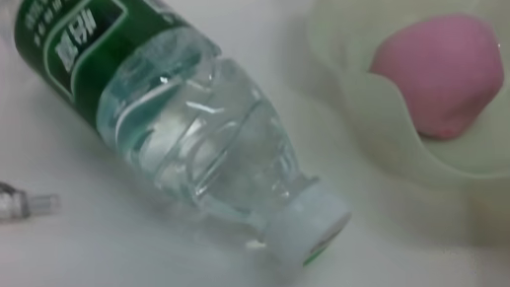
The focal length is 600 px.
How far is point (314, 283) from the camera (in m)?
0.246
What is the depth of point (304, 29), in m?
0.351
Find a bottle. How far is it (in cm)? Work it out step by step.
Pixel: (179, 110)
Edge pixels: (116, 151), (216, 46)
Span in the image = √((216 - 116)² + (151 - 46)²) = 145 px
Real span ≈ 5.8 cm
Depth = focal length × real span / span in the image = 600 × 5.8 / 145 = 24.0 cm
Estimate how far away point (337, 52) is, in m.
0.283
